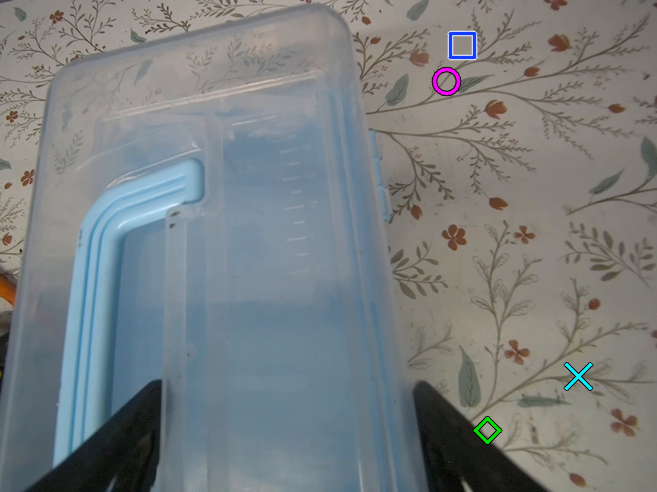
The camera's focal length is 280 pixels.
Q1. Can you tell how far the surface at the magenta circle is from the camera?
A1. 243 millimeters

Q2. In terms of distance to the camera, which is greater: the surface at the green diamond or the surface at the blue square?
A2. the surface at the blue square

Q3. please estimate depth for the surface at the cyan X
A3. 197 millimeters

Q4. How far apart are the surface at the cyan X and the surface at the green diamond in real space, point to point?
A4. 64 millimeters

